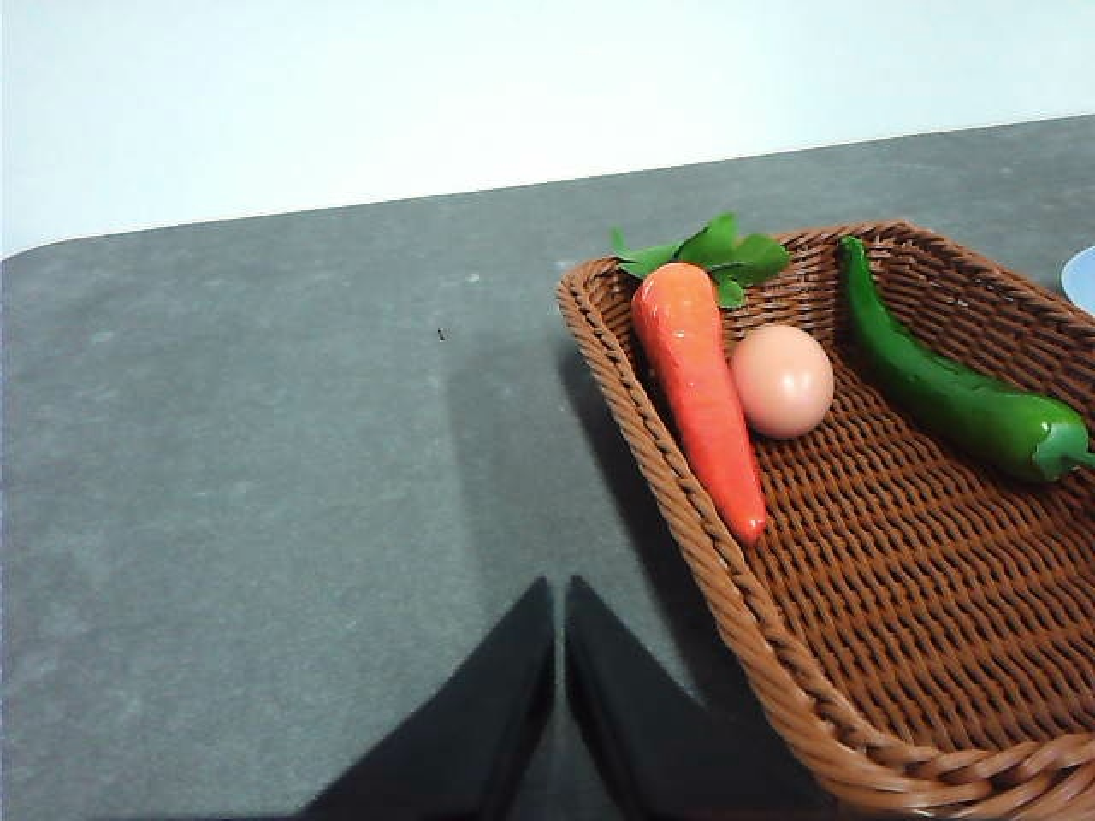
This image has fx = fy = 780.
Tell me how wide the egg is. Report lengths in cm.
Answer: 4.1 cm
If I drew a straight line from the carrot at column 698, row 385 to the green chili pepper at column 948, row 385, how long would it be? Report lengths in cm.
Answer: 10.5 cm
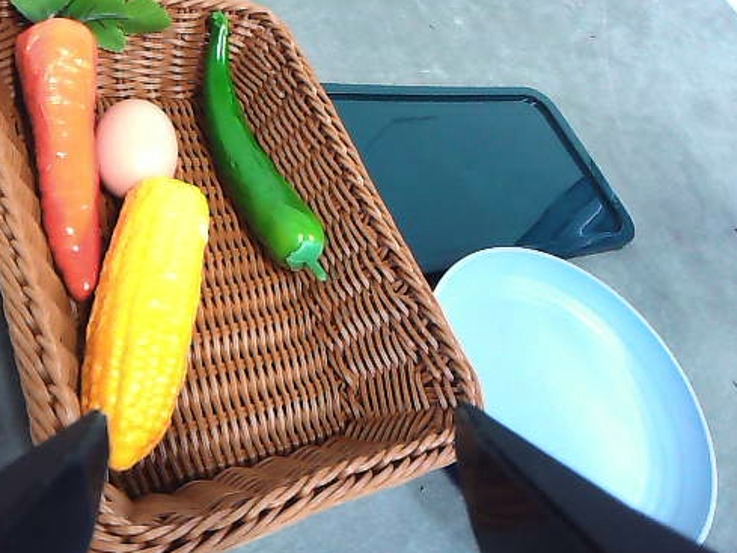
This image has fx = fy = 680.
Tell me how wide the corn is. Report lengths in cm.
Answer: 4.4 cm
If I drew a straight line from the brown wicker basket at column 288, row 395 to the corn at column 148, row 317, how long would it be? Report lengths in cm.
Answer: 9.6 cm
